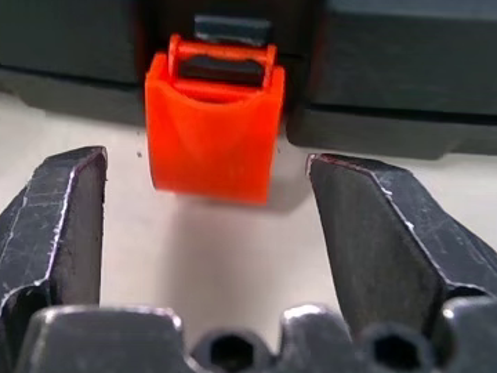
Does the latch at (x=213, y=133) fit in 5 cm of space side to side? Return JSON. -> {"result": true}
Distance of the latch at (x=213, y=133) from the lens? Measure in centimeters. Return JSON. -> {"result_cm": 11.4}
